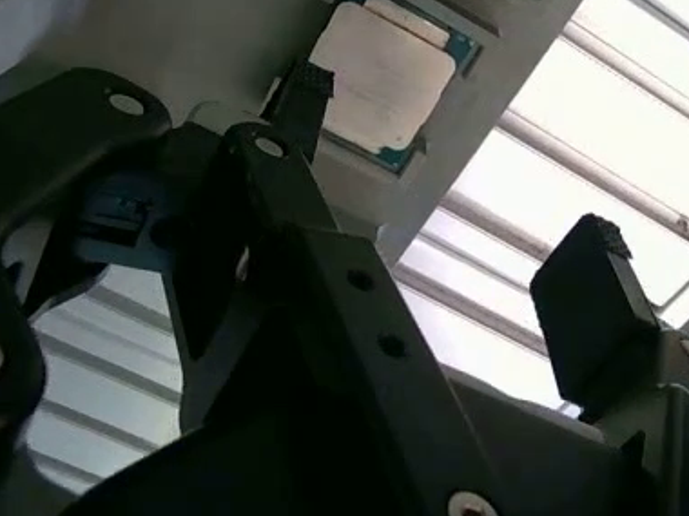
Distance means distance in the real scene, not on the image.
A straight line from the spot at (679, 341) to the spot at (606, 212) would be 16.0 centimeters long.
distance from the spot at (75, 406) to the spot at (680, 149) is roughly 29.4 centimeters
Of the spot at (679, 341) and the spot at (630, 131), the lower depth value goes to the spot at (679, 341).
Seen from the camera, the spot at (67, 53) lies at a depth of 24.9 centimeters.
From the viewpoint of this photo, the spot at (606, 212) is 27.2 centimeters away.
